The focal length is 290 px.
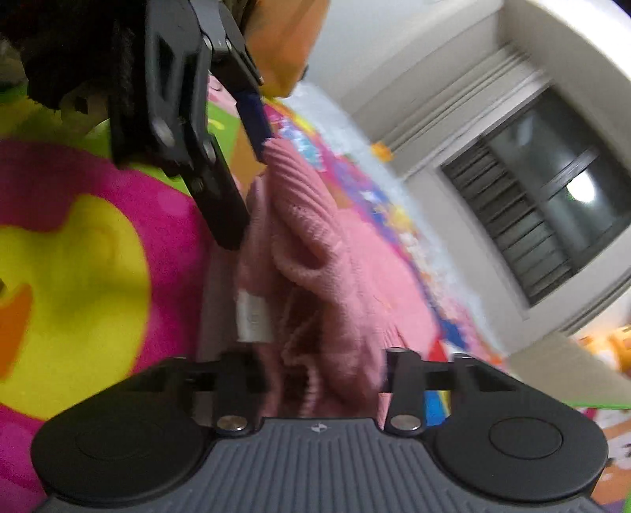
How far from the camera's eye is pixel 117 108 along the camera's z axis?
0.065m

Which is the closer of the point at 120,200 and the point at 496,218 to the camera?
the point at 120,200

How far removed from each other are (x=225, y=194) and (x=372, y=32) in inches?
81.89

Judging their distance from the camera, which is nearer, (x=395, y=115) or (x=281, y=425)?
(x=281, y=425)

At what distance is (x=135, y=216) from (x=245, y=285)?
0.303 ft

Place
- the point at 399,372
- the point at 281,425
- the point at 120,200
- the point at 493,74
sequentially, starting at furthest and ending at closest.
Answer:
the point at 493,74 > the point at 120,200 > the point at 399,372 > the point at 281,425

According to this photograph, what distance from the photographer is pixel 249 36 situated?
16.25 inches

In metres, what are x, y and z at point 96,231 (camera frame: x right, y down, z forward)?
(-0.118, -0.020, 0.123)

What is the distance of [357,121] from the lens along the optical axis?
2.172 meters

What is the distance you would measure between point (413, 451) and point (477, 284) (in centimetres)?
228.4

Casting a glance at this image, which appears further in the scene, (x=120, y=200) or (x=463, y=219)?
(x=463, y=219)

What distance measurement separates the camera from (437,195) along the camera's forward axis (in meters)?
2.217

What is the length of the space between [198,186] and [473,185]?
2.538m

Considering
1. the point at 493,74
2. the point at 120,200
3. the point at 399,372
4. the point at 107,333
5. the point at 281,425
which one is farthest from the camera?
the point at 493,74

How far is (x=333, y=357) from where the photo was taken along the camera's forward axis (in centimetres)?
9.2

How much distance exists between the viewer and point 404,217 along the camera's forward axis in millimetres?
808

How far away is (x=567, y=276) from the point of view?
63.95 inches

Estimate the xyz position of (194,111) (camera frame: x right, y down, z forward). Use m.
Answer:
(-0.044, -0.055, 0.087)

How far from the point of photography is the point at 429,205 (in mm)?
2247

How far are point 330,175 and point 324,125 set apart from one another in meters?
0.428

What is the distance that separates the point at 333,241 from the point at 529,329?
7.462 feet

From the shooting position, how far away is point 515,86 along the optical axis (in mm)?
1718

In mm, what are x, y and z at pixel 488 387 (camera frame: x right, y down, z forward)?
(50, 35, 71)
